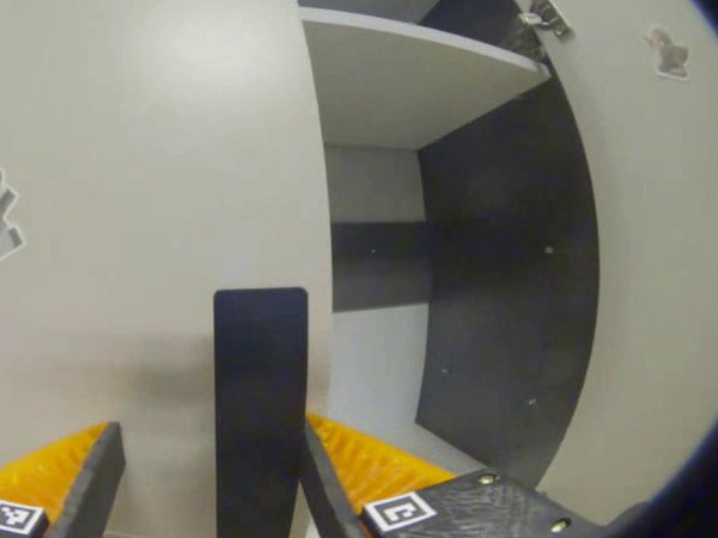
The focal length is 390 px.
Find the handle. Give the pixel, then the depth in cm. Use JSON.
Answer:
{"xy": [259, 420], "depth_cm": 11.4}

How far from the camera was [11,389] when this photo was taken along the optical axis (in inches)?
4.20

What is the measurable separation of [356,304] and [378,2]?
1.384ft

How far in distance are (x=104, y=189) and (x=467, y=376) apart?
45.1 cm

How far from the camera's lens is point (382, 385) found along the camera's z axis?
0.518 m

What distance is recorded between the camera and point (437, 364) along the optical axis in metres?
0.512

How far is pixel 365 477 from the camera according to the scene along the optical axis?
101 millimetres

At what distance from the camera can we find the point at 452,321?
1.590 ft

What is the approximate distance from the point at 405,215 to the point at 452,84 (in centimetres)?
22.4

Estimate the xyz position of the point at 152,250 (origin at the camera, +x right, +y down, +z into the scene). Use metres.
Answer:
(-0.079, -0.007, 0.132)

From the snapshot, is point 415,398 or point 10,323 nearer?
point 10,323

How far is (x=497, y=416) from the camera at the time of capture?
1.299ft

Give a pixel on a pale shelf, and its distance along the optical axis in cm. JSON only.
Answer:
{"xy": [407, 79], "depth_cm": 30.9}

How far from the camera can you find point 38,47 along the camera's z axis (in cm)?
10.6

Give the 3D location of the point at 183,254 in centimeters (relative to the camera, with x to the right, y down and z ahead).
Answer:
(-6.8, -0.6, 13.7)

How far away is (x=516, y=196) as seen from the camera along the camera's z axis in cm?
36.9

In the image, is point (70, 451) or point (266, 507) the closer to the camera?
point (70, 451)

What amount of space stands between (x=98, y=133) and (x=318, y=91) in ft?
0.795
